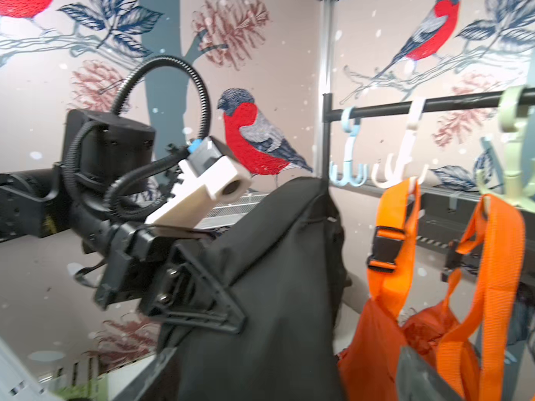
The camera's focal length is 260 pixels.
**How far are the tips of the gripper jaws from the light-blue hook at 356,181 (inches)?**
approximately 15.8 inches

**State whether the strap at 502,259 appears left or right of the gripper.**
right

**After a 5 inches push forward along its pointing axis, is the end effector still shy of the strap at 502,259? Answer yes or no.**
yes

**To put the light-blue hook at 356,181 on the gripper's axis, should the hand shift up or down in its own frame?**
down

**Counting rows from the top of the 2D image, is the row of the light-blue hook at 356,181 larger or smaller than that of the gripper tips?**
smaller

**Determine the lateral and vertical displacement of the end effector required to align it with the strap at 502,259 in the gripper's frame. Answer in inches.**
right 9.0 inches / down 3.0 inches

